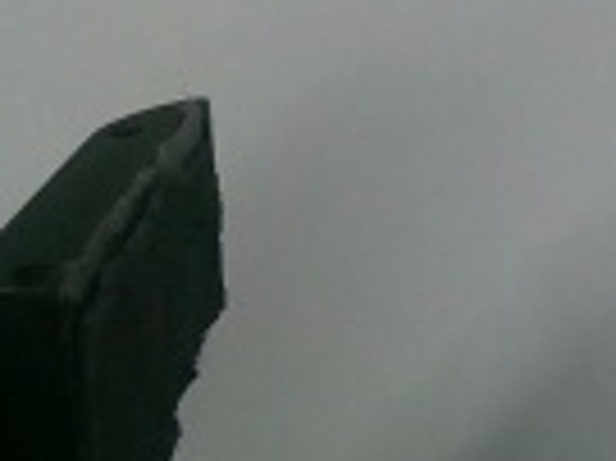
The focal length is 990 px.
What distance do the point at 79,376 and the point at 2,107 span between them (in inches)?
5.26

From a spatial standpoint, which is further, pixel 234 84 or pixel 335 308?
pixel 234 84

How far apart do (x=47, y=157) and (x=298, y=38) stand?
0.05m

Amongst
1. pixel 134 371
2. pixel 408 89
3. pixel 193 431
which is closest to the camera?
pixel 134 371

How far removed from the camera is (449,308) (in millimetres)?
170

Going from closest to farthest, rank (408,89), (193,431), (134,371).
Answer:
(134,371)
(193,431)
(408,89)

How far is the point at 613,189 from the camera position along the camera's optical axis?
17.6 centimetres

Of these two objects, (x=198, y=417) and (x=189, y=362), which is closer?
(x=189, y=362)

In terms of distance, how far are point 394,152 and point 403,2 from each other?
0.04 m

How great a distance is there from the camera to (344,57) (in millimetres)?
193

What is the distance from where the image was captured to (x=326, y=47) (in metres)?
0.19

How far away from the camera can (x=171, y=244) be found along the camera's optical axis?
0.09m

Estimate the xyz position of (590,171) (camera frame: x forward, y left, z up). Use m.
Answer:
(0.178, -0.052, 0.011)

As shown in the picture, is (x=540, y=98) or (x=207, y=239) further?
(x=540, y=98)

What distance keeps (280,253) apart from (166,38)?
0.172 ft

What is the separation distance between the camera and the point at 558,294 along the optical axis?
16.9 cm

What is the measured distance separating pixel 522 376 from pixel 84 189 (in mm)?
100

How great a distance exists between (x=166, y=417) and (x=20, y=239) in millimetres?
20

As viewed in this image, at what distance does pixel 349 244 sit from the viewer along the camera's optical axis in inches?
6.95

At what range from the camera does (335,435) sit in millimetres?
163

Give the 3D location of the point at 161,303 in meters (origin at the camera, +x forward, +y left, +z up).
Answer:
(0.085, 0.012, -0.006)

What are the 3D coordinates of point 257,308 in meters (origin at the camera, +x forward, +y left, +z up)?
(0.173, 0.008, -0.013)

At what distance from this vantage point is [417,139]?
18.4 cm
